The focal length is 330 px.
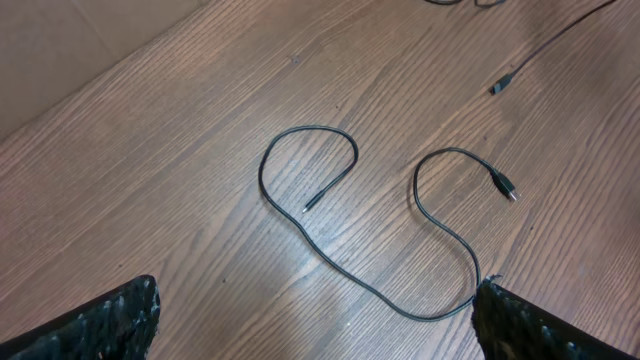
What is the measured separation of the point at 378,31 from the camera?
1.622 feet

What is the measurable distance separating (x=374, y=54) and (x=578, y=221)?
367 millimetres

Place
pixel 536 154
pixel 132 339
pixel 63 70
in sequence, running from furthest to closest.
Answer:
pixel 536 154, pixel 63 70, pixel 132 339

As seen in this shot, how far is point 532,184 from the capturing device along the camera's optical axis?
17.61 inches

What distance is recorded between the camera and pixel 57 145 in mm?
409

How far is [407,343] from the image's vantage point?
37.9 centimetres

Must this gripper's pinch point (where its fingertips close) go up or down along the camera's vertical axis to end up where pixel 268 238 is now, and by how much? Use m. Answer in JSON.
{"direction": "down", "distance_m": 0.037}

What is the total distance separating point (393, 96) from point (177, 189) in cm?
31.8

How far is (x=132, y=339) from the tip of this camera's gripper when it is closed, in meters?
0.050

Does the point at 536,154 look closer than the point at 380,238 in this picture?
No

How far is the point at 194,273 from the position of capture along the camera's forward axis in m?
0.380

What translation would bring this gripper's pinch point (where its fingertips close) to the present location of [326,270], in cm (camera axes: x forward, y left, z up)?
(29.8, -0.7, -7.5)

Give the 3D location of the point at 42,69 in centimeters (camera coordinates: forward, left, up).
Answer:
(38.2, 33.1, 13.2)

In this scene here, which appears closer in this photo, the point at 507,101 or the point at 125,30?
the point at 125,30

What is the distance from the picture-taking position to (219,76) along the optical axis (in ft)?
1.484

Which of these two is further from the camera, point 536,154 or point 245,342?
point 536,154

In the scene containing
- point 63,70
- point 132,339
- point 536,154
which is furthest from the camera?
point 536,154

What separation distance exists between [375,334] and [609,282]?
1.046ft

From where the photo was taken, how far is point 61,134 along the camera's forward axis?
412mm

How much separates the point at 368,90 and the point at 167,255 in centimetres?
34.1

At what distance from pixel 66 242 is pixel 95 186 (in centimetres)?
7.2

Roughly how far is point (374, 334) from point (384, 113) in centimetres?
28.6

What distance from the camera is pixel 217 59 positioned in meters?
0.460

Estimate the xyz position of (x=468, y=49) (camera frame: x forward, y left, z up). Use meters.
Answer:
(0.499, -0.227, 0.202)

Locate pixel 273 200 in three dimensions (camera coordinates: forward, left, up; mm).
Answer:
(402, 59, -25)

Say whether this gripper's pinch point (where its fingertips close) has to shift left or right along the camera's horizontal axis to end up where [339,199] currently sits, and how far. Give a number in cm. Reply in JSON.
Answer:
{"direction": "right", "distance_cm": 2.4}

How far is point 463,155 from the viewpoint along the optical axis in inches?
17.72
